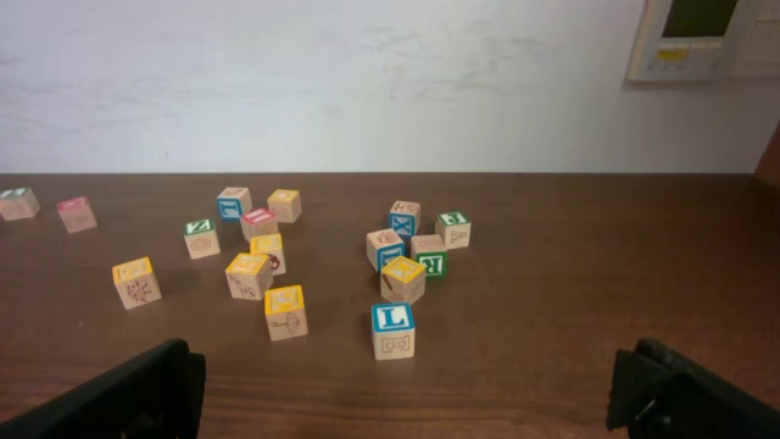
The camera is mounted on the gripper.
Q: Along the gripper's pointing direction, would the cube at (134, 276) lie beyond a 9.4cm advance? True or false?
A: true
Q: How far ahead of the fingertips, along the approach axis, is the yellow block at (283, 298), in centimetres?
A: 19.8cm
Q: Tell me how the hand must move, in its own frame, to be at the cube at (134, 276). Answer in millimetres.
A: 231mm to the left, 125mm down and 229mm forward
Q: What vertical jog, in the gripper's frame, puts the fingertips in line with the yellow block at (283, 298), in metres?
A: 0.125m down
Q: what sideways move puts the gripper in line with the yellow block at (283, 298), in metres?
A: 0.087m to the left
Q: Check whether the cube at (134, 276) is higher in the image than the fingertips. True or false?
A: true
